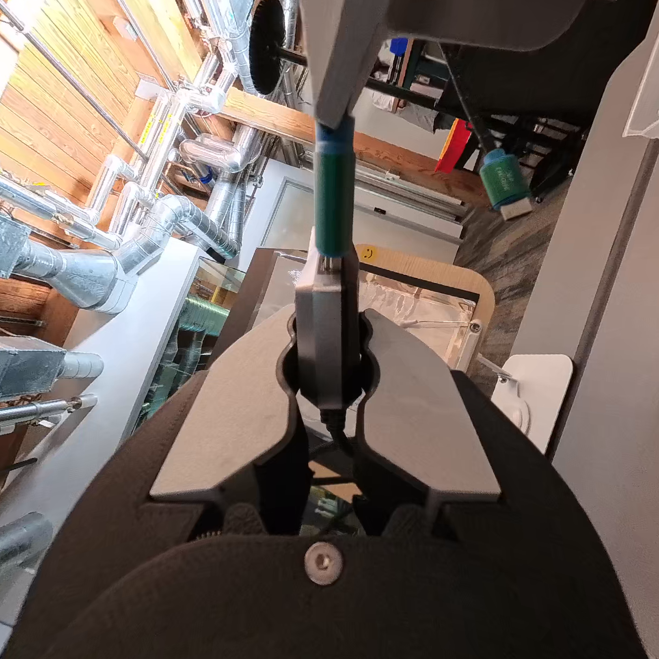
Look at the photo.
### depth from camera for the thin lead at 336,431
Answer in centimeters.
11.3 centimeters

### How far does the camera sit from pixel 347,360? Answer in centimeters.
9.6 centimeters

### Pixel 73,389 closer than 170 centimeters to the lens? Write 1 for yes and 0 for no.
0

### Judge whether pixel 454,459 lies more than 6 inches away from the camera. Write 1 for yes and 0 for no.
0

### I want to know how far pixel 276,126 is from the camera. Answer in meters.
2.929 meters

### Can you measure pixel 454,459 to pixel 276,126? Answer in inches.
134.6 inches

